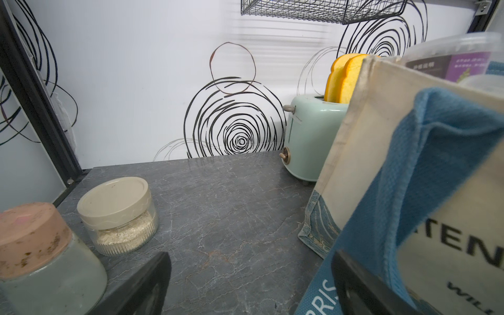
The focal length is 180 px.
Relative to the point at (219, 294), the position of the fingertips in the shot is higher.
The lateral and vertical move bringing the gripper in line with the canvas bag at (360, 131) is 10cm to the right and 3cm up.
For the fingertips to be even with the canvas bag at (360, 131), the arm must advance 10cm.
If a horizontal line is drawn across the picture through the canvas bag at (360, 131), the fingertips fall below it.
